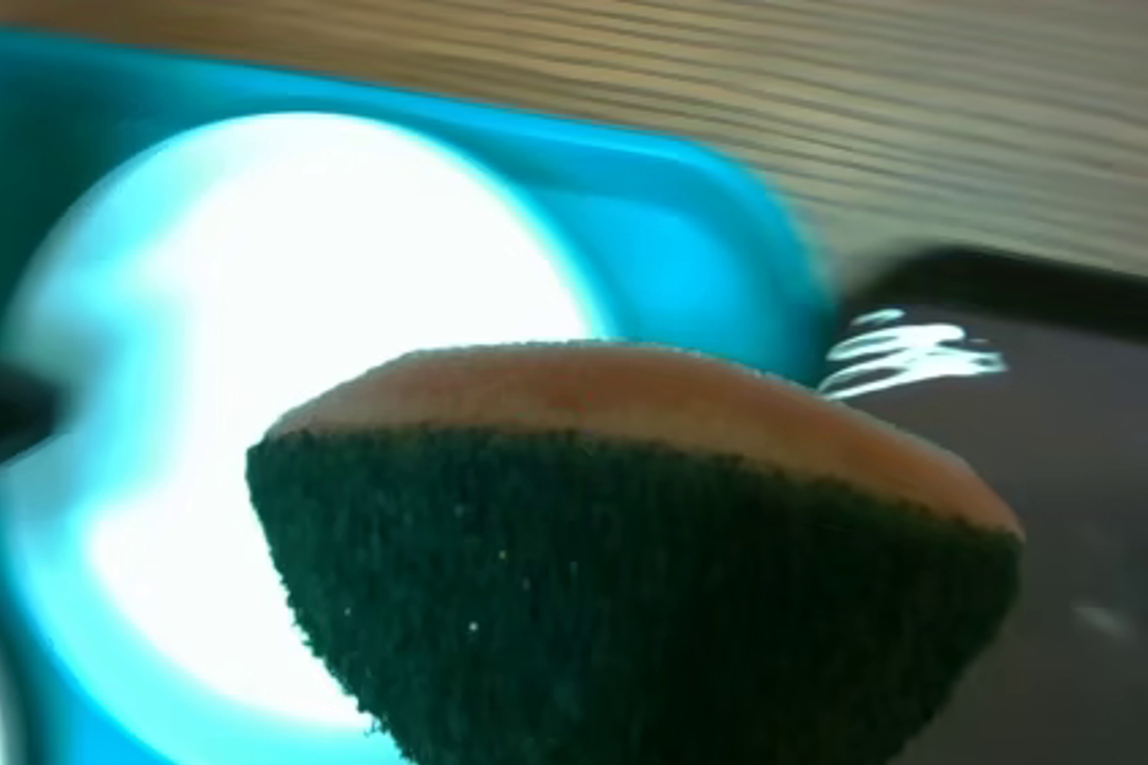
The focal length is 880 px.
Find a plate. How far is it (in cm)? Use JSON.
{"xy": [299, 245], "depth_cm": 25.1}
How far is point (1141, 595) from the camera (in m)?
0.22
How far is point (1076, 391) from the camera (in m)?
0.22
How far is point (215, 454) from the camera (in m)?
0.26
